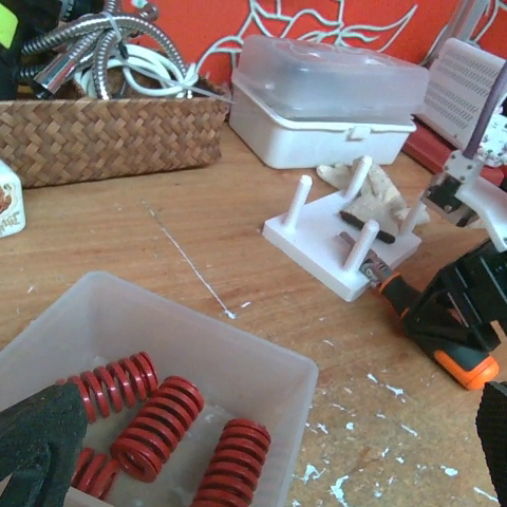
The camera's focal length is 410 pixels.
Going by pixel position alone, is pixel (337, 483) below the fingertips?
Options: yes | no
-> yes
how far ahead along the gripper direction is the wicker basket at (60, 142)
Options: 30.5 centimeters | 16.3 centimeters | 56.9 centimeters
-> 30.5 centimeters
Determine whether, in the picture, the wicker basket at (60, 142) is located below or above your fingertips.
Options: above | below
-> above
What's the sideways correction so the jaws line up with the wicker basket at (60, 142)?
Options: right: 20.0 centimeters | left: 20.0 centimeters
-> left: 20.0 centimeters
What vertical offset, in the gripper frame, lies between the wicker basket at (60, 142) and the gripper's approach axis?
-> Up: 0.7 centimeters.
